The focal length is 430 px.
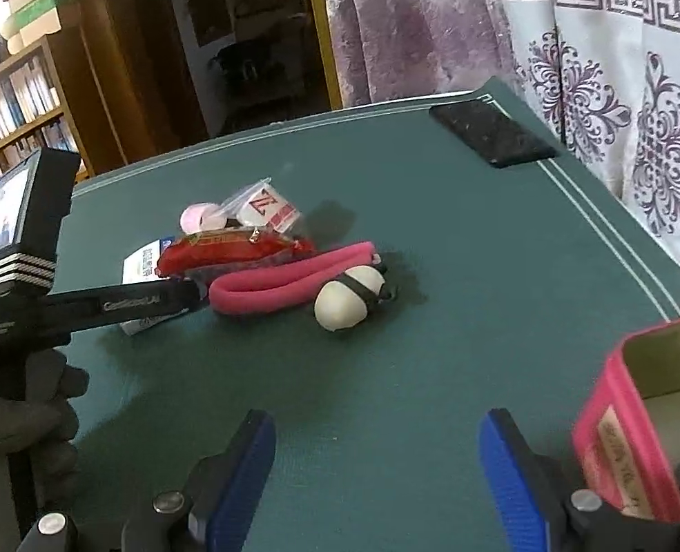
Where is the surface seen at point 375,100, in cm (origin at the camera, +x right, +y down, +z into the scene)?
(5.5, -29.2, 66.0)

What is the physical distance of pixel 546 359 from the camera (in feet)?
0.695

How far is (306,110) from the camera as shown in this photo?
290.1 centimetres

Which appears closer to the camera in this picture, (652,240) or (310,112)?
(652,240)

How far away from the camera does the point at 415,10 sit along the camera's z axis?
565 millimetres

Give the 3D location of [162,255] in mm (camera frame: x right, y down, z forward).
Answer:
(-125, -16, 281)

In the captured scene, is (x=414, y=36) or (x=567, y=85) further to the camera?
(x=414, y=36)

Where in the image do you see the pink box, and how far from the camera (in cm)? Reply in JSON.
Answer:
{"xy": [620, 446], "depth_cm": 12.2}

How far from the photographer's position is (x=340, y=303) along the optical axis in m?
0.246

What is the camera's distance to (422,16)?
0.571m

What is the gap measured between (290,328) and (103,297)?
122 mm

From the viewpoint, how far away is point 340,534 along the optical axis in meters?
0.165

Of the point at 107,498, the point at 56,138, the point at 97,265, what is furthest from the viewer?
the point at 56,138

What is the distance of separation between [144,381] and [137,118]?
144.6 centimetres

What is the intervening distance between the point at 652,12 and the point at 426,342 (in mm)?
266

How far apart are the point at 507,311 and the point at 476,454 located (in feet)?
0.320

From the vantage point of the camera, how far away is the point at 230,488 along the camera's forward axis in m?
0.080

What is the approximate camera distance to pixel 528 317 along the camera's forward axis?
0.238 m
